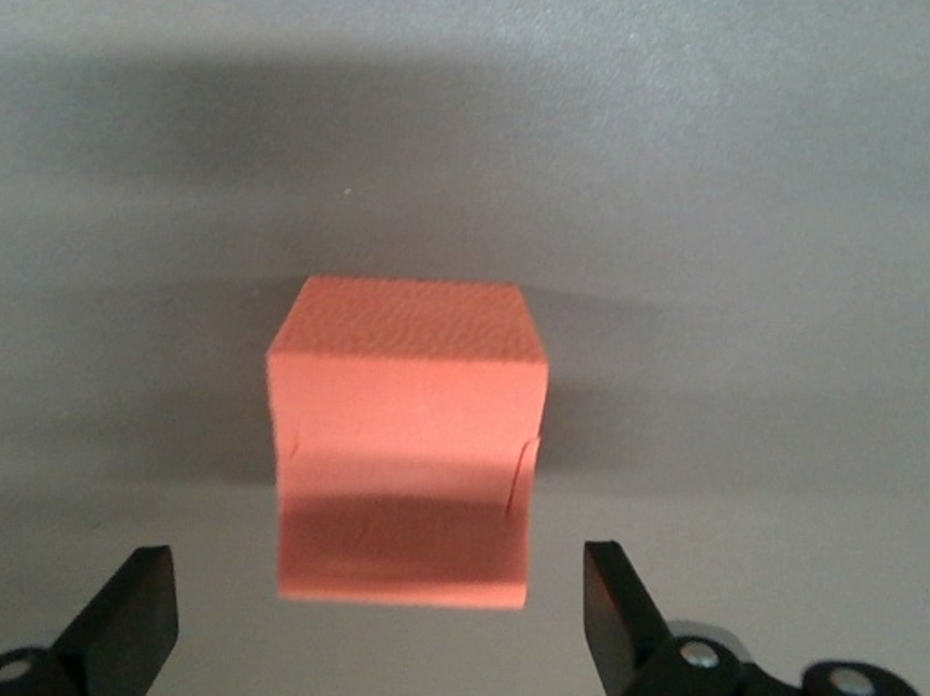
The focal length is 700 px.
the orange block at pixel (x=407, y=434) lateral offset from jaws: Right 0.6 cm.
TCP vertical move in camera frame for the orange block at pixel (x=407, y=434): Up.
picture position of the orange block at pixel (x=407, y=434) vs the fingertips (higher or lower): Higher.
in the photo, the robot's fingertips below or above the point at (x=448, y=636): Above.
